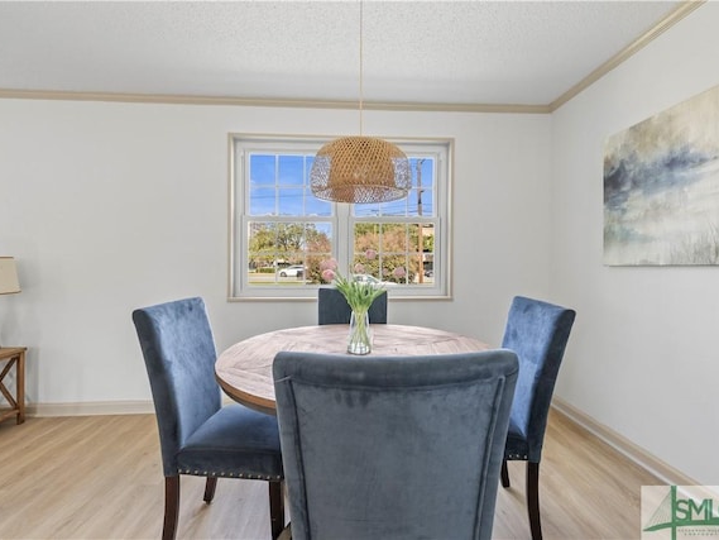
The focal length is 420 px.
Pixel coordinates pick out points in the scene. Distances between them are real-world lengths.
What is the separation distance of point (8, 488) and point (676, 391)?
3426mm

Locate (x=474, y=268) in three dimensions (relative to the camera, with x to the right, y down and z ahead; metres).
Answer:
(0.93, -0.01, 3.34)

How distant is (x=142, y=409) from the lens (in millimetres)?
3160

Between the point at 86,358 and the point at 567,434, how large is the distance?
3.50m

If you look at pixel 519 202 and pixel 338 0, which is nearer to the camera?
pixel 338 0

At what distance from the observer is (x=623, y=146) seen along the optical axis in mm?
2448

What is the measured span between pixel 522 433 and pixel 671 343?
3.74ft

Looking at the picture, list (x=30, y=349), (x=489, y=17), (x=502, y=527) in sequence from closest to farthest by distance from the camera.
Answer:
(x=502, y=527), (x=489, y=17), (x=30, y=349)

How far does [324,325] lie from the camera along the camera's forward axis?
2.51 metres

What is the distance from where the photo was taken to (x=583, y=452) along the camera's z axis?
2.49 m

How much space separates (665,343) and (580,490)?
2.90 feet

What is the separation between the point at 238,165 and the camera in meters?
3.31

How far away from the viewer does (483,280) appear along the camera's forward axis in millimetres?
3345

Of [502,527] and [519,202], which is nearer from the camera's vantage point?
[502,527]

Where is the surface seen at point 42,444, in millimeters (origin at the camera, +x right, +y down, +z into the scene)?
(-1990, 1094, 2640)

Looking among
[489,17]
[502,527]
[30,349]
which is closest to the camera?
[502,527]

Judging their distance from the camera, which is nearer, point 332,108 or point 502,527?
point 502,527

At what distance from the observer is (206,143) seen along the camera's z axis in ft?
10.5

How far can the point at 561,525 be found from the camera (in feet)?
5.90

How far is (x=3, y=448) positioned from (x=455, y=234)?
11.0 feet

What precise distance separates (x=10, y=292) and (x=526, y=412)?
3.22 m

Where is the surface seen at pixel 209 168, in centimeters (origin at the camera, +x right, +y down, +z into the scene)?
(-115, -77, 320)

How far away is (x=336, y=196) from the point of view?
2.13 m
